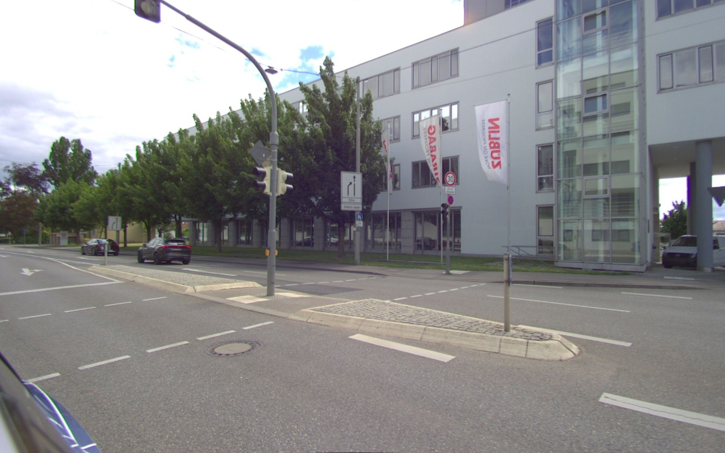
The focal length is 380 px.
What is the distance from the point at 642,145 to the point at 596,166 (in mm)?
6884

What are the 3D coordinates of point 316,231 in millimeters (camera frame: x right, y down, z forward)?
(-3720, 582, 34522)

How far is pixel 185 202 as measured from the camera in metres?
31.3

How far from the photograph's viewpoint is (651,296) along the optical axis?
9.10 metres

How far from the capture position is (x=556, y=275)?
44.2 feet

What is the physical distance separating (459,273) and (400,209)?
13.9 m

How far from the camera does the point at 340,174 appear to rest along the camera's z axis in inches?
754

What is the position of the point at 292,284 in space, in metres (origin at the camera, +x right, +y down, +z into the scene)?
(-1.96, 1.75, 11.56)

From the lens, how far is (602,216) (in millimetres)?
16726

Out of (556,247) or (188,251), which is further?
(556,247)

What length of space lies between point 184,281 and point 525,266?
1376cm

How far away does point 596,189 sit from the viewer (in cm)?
2038

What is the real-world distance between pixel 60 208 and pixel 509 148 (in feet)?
219

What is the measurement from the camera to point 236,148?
25.8m

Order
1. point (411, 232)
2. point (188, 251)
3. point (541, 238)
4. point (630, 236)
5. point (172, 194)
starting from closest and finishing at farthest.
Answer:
point (630, 236) < point (188, 251) < point (541, 238) < point (411, 232) < point (172, 194)

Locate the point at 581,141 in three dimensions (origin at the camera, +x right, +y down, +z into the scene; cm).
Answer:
(1033, -375, 1734)

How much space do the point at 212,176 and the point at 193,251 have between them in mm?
11105

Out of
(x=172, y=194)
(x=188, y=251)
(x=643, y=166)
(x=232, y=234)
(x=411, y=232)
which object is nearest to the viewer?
(x=643, y=166)

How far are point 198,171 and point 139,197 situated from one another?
23.4 feet

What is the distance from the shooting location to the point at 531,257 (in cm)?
2259

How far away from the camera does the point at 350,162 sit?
2098 cm

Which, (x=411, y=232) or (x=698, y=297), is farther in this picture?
(x=411, y=232)

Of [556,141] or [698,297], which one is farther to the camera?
[556,141]
